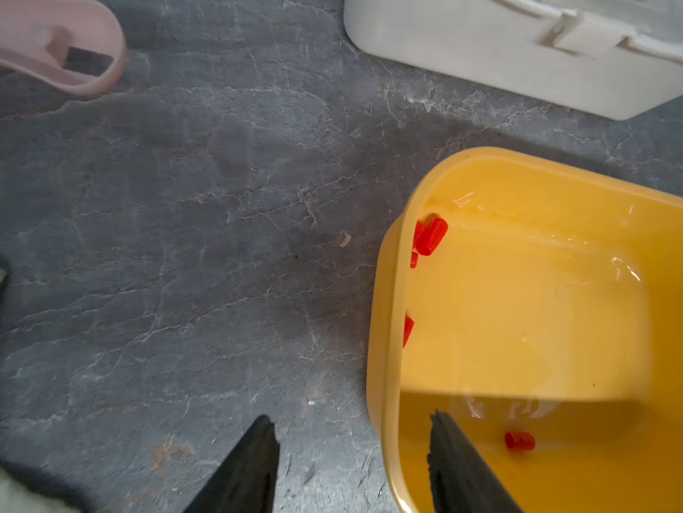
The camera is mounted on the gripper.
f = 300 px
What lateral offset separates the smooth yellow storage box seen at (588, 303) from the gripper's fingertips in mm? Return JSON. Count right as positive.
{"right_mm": 177}

